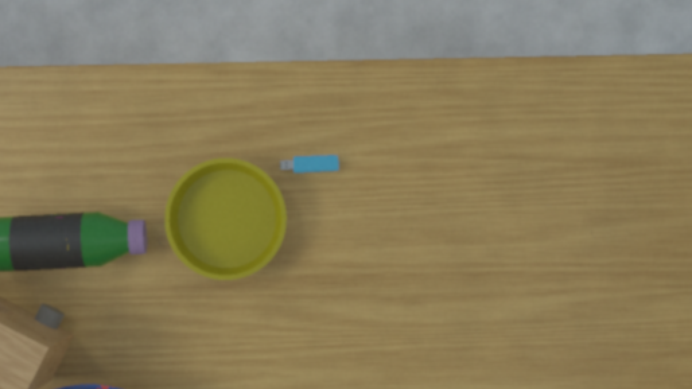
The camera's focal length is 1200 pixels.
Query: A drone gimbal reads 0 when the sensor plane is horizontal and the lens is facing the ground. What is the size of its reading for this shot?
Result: 3 degrees
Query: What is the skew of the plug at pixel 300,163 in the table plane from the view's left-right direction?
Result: 2 degrees
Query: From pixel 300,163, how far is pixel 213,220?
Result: 0.09 metres
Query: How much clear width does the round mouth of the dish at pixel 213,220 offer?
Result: 0.10 metres
